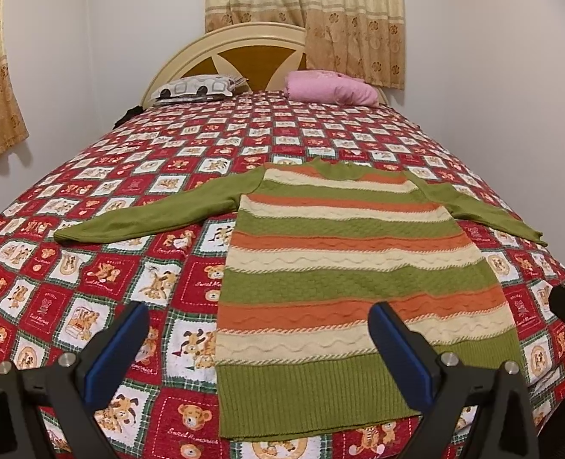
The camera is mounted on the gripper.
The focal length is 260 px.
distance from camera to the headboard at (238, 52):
156.6cm
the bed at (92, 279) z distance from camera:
30.6cm
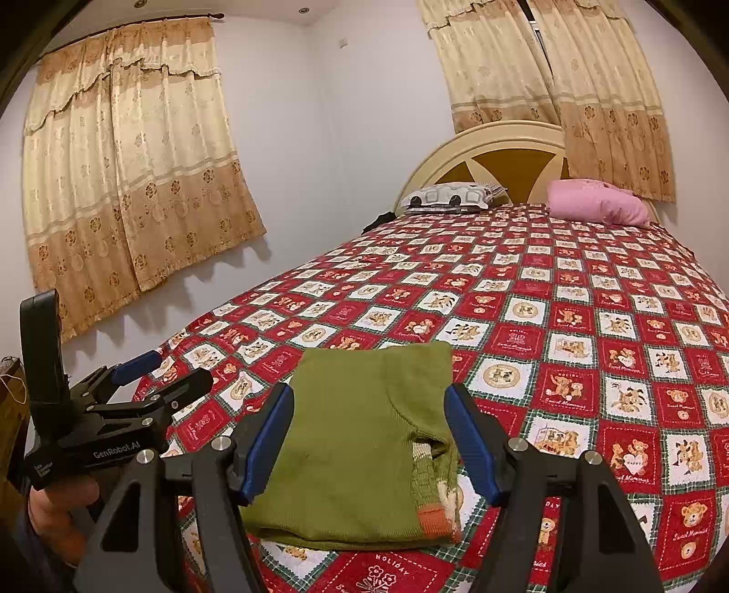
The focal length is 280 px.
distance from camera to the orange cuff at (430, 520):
15.7cm
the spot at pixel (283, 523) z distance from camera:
18.2cm
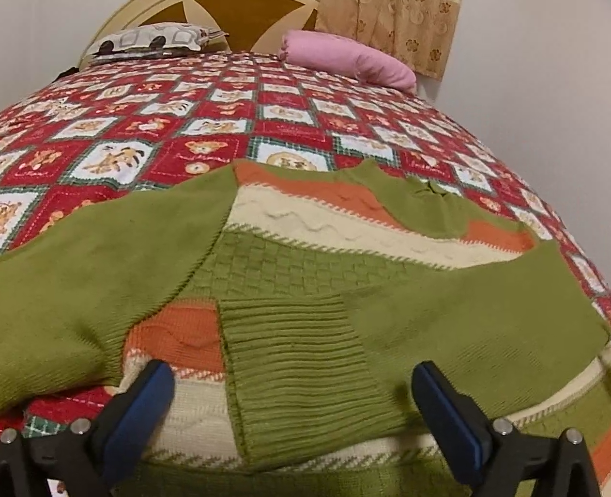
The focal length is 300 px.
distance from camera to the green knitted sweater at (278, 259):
16.3cm
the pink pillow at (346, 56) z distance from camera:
94.9cm
